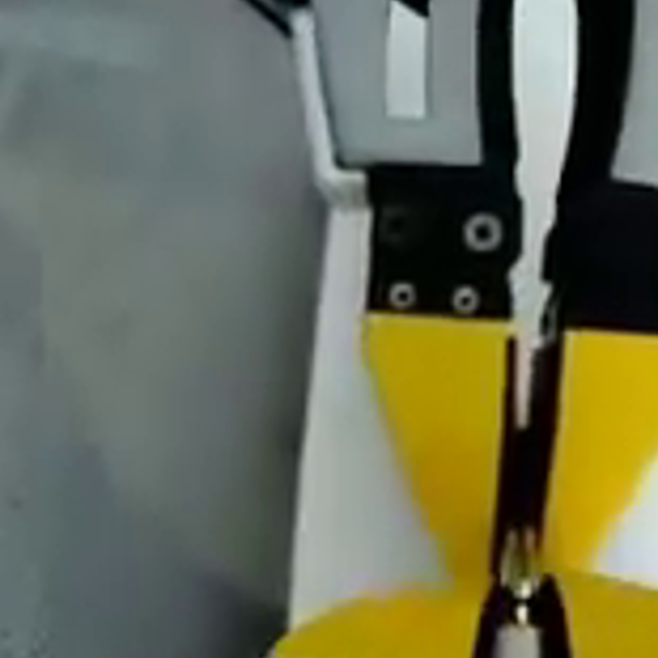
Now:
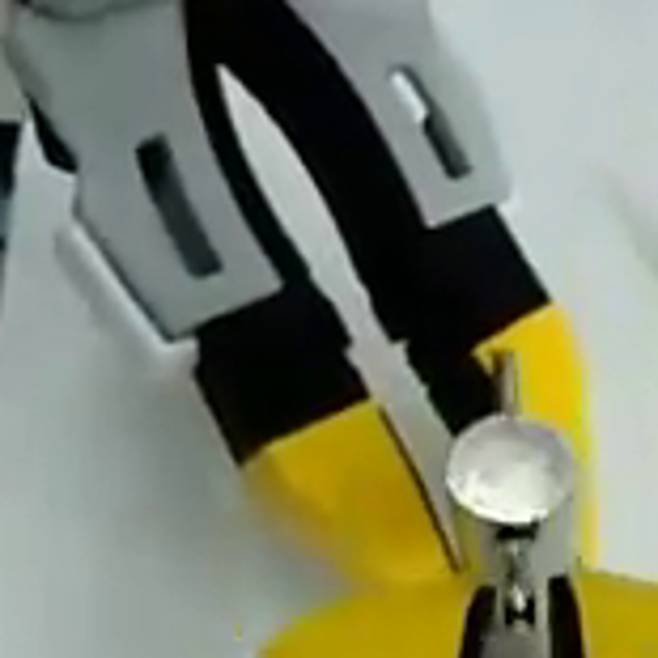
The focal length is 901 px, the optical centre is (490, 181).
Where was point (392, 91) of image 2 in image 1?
moved
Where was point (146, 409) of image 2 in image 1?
hidden
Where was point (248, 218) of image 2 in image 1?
moved
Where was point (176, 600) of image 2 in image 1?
hidden
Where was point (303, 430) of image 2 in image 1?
moved
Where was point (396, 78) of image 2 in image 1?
moved
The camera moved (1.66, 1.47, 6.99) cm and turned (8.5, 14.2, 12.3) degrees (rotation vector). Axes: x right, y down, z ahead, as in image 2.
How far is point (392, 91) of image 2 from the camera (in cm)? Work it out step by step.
In image 1: it moved, so can't triangulate
Depth ≈ 16.8 cm
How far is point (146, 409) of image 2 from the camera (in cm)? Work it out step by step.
In image 1: hidden, so can't triangulate
Depth ≈ 21.7 cm
